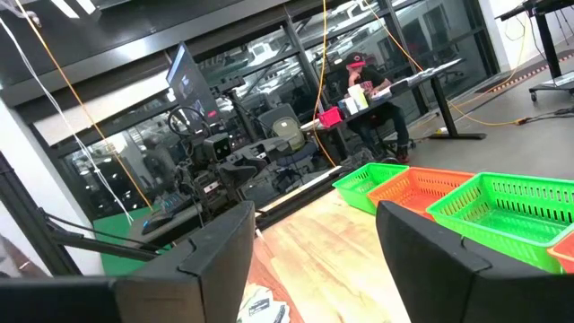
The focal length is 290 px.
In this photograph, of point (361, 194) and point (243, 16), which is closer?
point (361, 194)

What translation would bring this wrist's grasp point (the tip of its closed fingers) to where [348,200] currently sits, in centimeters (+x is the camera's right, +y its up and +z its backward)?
(11.6, -6.9, -54.3)

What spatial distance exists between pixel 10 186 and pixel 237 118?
248.0cm

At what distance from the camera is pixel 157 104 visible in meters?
3.00

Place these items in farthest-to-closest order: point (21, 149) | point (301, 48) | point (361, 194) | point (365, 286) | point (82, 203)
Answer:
1. point (301, 48)
2. point (82, 203)
3. point (21, 149)
4. point (361, 194)
5. point (365, 286)

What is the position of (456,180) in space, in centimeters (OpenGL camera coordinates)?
(26.0, -3.1, -45.9)

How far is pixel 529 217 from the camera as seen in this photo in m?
0.37

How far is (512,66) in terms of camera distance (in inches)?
158.62

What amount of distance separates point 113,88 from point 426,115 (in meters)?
4.04

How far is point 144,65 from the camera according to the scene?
2.91 meters

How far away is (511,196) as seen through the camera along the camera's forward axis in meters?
0.38

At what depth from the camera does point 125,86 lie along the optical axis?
2.88 meters

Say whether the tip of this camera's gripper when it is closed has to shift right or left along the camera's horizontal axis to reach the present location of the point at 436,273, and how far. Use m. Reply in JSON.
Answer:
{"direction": "right", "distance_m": 0.024}

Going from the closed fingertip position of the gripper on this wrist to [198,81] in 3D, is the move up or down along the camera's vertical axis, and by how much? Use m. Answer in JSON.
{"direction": "up", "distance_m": 0.471}

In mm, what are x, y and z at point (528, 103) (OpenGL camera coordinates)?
(2506, 611, -3054)

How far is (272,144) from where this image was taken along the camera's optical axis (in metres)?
0.70

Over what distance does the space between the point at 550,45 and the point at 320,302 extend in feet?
12.60

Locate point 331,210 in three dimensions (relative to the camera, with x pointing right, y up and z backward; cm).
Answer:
(9.2, -11.4, -68.0)

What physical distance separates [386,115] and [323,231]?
9.512 ft

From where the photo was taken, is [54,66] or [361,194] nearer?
[361,194]

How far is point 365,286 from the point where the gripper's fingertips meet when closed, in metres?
0.33

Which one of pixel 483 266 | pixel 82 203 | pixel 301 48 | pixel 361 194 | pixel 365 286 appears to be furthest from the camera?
pixel 301 48

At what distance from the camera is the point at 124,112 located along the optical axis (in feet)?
9.56

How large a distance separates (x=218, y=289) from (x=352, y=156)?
11.224ft

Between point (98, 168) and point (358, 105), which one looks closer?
point (358, 105)

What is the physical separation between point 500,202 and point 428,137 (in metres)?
3.35

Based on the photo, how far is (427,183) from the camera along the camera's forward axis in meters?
0.53
